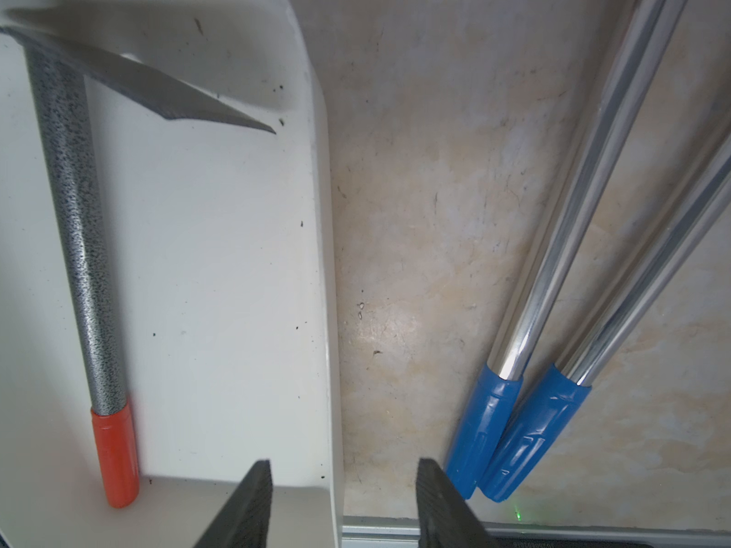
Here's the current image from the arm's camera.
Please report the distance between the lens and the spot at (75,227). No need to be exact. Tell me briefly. About 6 inches.
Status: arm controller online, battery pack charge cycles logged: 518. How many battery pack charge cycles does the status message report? The status message reports 518 charge cycles.
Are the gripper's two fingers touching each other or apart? Apart
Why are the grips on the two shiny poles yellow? The grips on the two shiny poles are blue, not yellow.
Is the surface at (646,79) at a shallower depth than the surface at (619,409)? Yes.
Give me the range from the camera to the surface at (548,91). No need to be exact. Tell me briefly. Somewhere near 7 inches.
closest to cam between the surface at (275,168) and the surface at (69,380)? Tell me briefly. The surface at (275,168), by the look of it.
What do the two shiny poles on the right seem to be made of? Polished metal
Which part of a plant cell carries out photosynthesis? Photosynthesis takes place in the chloroplasts.
